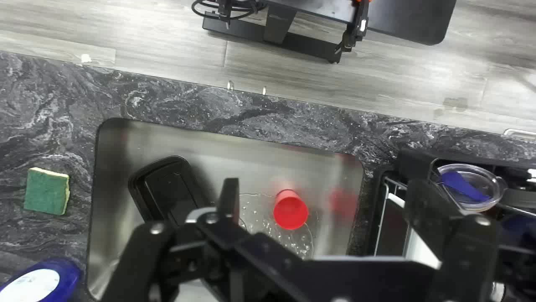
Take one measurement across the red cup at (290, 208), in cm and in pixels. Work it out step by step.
Physical size ≈ 7.5 cm
Opposite edges: (275, 220), (301, 200)
Size in pixels = √((301 - 275)² + (220 - 200)²) = 33 px
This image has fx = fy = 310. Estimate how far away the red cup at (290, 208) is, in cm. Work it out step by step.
Depth = focal length × physical size / size in pixels = 310 × 7.5 / 33 = 70.5 cm
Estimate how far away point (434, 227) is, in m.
0.134
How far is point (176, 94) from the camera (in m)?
0.562
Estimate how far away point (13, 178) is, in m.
0.579
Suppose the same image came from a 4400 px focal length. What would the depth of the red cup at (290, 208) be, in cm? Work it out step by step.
Depth = focal length × physical size / size in pixels = 4400 × 7.5 / 33 = 1000.0 cm
